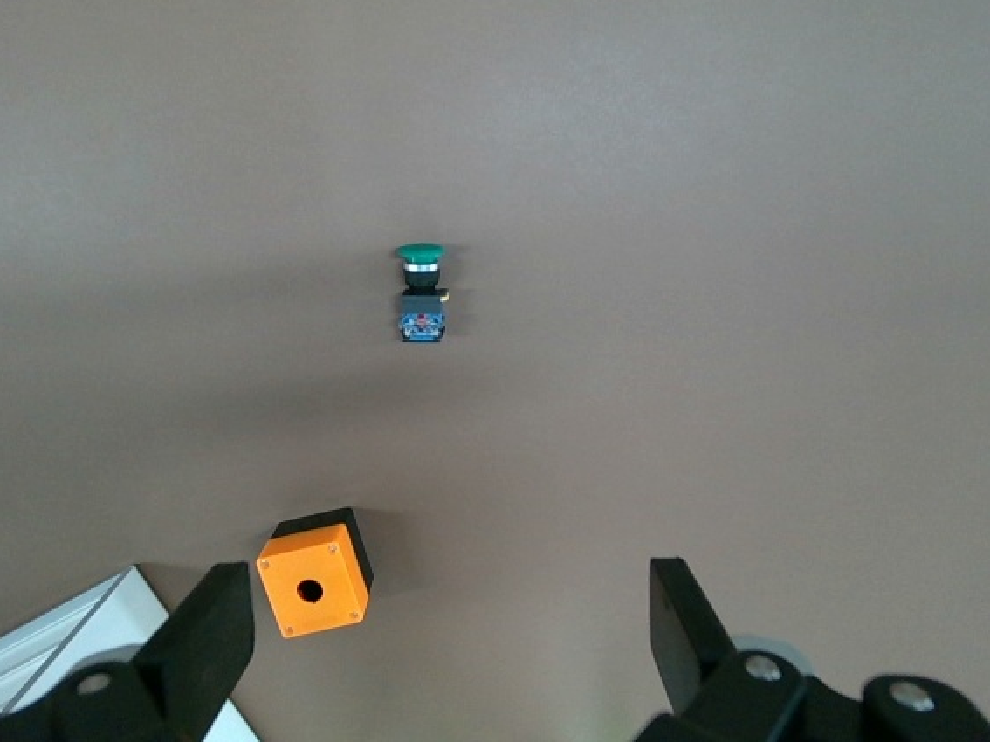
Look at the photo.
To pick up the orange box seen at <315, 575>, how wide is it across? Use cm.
8.4
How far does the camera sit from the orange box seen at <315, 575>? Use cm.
56.5
